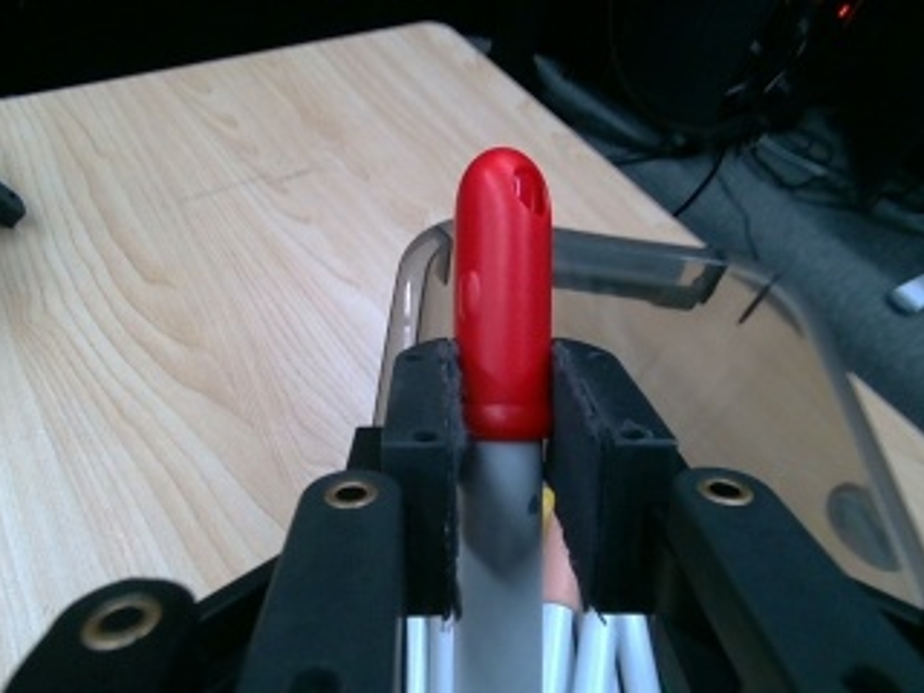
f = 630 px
sensor-to-red cap located at 503,209 distance (mm) ... 109
the red cap located at 503,209 aperture needed (mm) ... 17
